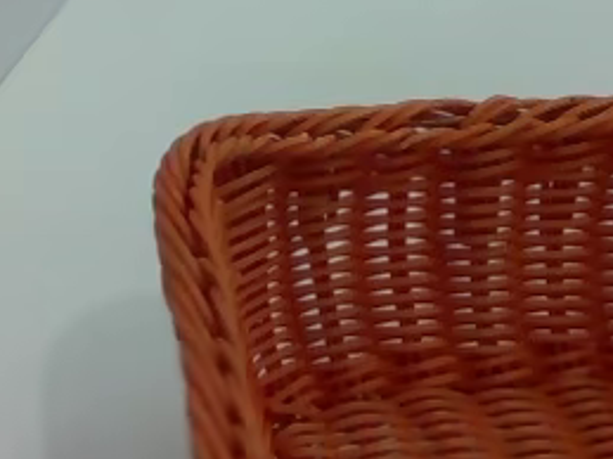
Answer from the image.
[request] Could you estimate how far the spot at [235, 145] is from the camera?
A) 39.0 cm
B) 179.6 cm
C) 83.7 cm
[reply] A)
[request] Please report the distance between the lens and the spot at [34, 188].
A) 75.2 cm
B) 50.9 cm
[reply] B)
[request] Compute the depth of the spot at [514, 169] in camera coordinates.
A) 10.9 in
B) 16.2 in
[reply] B)
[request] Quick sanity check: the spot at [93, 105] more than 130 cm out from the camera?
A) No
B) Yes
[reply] A)
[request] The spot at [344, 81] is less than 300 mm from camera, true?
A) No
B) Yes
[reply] A)
